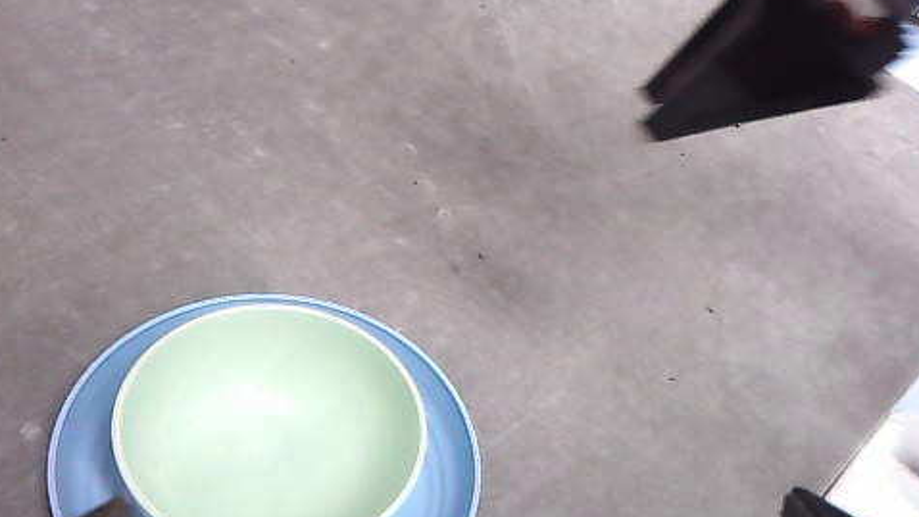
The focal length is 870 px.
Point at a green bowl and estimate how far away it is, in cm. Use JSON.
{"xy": [270, 423], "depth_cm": 45.0}
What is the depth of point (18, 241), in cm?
49.9
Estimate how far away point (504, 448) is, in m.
0.483
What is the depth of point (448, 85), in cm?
72.0
